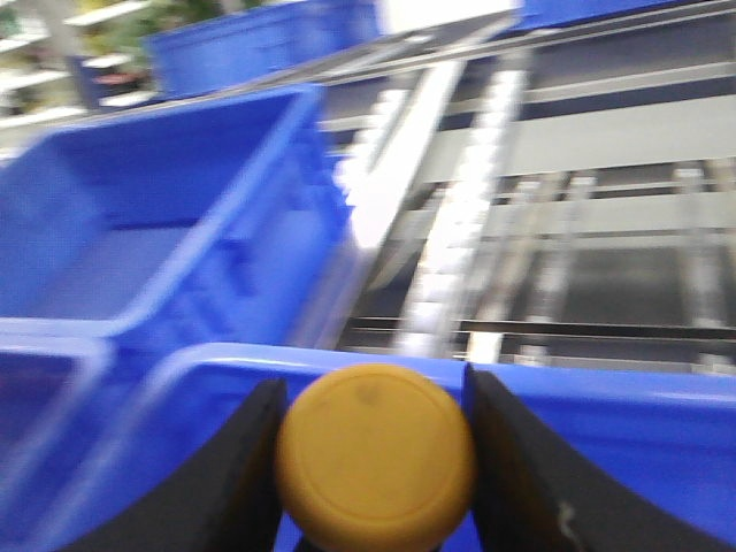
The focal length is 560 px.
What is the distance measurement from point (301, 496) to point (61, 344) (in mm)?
329

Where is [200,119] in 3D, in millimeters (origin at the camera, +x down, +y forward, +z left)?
(-161, 635, 183)

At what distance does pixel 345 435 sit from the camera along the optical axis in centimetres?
10.7

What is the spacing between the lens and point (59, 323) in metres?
0.39

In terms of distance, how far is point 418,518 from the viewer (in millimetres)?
97

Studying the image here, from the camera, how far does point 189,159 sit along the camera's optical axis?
2.240 ft

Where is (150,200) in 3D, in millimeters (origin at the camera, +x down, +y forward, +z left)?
(-83, 756, 285)

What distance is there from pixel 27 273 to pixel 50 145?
0.17m

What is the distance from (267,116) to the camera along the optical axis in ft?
1.99

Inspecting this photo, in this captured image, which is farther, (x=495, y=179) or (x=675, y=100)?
(x=675, y=100)

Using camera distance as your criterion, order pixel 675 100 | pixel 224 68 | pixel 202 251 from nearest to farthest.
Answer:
pixel 202 251, pixel 675 100, pixel 224 68

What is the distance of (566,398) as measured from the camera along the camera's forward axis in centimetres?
23.7

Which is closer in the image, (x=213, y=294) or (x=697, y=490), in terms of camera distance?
(x=697, y=490)

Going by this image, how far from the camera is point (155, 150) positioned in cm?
68.9

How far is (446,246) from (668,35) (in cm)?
45.8

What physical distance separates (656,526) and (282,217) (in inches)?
18.40

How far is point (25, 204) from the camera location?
0.72 metres
